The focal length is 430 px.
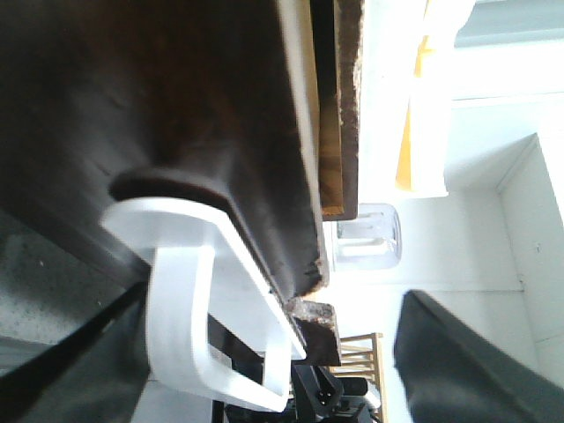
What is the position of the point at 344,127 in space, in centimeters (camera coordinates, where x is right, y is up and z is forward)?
(3.8, 4.1, 26.6)

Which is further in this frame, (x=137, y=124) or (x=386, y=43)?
(x=386, y=43)

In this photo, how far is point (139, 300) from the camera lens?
3.98 inches

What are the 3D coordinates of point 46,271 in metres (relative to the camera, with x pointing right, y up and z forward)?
(-0.156, -0.051, 0.289)

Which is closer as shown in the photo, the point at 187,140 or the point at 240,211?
the point at 187,140

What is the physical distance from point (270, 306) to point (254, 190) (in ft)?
0.251

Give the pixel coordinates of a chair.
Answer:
(361,353)

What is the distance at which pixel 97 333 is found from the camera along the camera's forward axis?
85 millimetres

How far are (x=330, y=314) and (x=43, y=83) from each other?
0.169m

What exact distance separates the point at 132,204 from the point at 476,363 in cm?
7.7

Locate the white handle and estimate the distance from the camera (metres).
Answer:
[177, 335], 0.107 metres

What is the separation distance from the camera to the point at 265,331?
197mm

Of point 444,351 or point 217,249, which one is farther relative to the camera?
point 217,249

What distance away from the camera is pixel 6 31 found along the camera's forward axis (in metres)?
0.062

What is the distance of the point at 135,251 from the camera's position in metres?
0.115

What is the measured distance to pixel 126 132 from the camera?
8.0 centimetres

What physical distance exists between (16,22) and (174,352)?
0.079 meters

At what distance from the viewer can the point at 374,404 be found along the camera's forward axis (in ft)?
1.430

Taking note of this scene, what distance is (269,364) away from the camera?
24.8 centimetres
